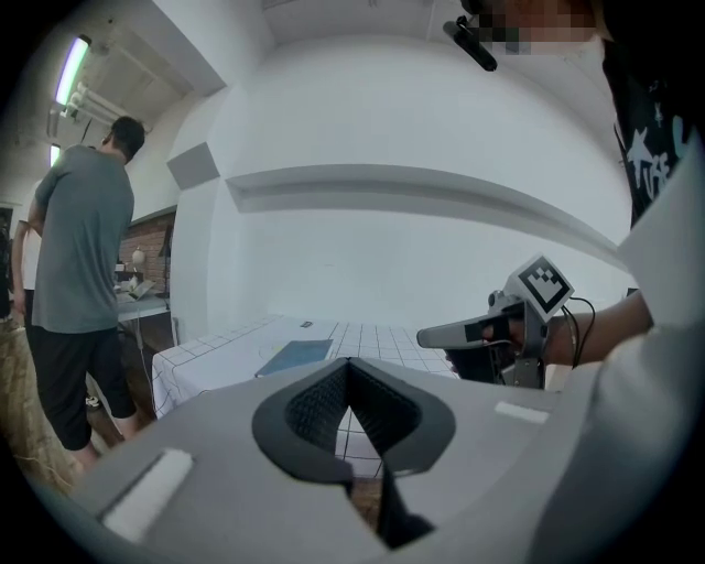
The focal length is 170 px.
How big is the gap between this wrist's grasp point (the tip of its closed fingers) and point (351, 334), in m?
0.580

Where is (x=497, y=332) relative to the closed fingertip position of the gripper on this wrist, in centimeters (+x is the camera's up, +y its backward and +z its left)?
(-0.8, -4.4, -16.3)

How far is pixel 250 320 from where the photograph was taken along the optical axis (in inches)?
27.35

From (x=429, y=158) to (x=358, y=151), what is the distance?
321 mm

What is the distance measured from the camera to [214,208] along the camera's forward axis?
67.6 centimetres

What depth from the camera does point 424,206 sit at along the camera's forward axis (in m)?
0.779

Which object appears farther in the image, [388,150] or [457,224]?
[457,224]

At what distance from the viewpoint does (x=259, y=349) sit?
1.463 ft

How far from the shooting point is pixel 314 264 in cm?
83.1

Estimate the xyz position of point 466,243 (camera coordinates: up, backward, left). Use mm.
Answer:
(191, -766, -605)

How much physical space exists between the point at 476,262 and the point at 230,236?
1.363 m

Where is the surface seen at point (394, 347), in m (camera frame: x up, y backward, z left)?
(-0.242, -0.561, -0.155)

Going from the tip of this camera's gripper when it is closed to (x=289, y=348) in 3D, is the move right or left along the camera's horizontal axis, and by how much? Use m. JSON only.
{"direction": "left", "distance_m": 0.200}

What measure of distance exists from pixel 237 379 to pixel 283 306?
1.883ft

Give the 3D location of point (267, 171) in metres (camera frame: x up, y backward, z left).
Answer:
(0.535, -0.678, 0.414)

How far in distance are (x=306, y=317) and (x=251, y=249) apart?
504mm

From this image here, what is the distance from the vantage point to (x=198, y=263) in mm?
691

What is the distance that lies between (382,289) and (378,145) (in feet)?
2.230

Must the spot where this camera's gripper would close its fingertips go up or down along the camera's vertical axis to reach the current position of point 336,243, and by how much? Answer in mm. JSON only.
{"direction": "up", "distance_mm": 235}

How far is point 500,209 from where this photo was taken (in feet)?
2.415

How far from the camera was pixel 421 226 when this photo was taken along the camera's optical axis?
0.784 meters

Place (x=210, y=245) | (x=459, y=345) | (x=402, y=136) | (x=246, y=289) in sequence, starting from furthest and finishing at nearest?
(x=246, y=289) > (x=210, y=245) > (x=402, y=136) > (x=459, y=345)

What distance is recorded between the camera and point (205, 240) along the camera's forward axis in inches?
26.93

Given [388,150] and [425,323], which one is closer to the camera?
[388,150]

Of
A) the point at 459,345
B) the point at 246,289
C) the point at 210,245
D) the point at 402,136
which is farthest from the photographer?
the point at 246,289

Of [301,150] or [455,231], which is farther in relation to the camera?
[455,231]

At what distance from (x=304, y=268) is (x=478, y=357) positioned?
0.795m
